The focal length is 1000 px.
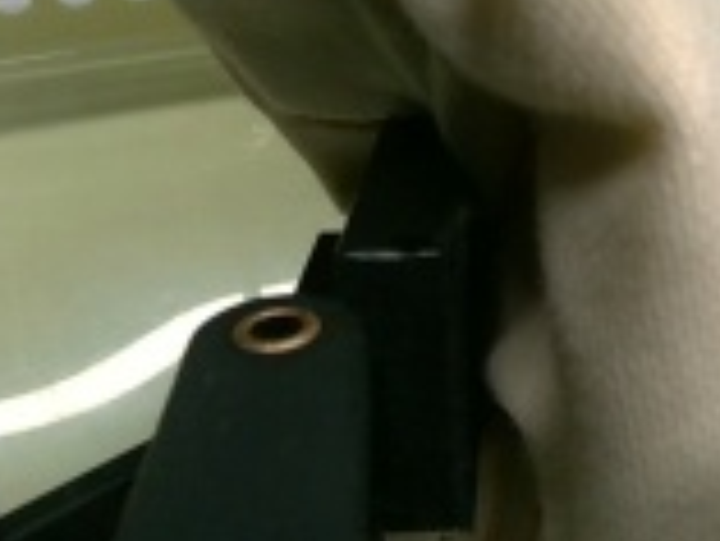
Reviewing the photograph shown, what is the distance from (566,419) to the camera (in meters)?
0.081

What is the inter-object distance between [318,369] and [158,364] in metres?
0.183

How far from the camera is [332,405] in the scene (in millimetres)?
70

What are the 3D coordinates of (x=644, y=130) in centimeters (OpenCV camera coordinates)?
(2.1, -1.0, 7.0)

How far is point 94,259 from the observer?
10.24 inches

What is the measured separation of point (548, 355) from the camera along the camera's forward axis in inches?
3.23

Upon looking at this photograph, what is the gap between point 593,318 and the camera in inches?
2.95

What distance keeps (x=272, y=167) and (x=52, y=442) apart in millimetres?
88

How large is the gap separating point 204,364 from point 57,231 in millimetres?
196

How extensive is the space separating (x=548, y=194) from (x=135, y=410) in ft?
0.607

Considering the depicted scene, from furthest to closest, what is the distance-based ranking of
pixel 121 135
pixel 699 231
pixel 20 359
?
pixel 121 135 > pixel 20 359 > pixel 699 231

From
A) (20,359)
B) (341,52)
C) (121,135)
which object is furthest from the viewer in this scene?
(121,135)

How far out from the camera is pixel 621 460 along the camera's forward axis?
0.075 metres

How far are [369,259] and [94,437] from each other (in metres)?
0.176

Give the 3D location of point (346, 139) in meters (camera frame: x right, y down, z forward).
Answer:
(-0.001, -0.014, 0.106)

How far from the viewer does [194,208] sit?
0.270 metres

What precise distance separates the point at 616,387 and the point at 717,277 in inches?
0.45

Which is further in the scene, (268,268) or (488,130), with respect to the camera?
(268,268)

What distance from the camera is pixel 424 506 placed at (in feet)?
0.286

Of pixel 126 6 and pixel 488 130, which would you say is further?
pixel 126 6

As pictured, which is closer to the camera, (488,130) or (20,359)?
(488,130)

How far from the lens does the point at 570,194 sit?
7.5 cm

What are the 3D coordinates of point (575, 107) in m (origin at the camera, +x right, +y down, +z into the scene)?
(0.016, -0.012, 0.071)
